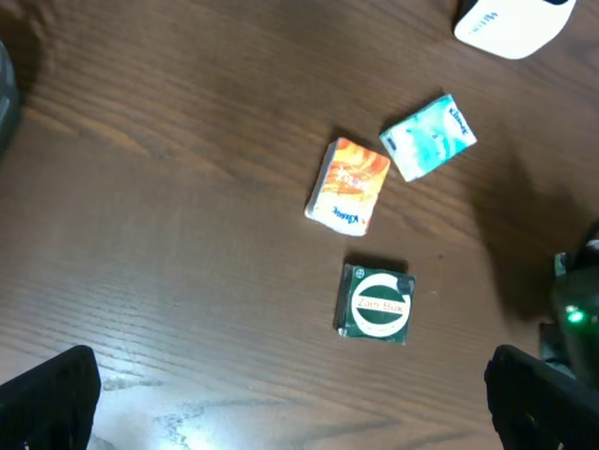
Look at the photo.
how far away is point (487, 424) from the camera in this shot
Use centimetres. 41.2
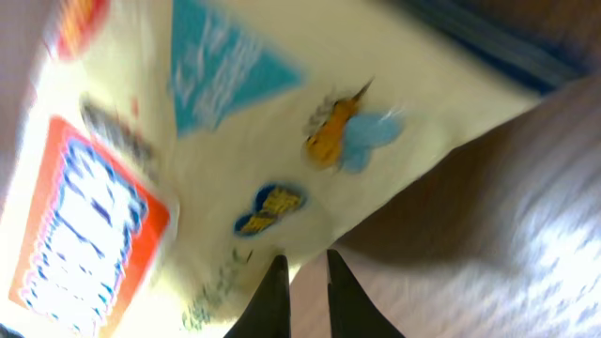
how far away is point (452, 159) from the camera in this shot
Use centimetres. 8.5
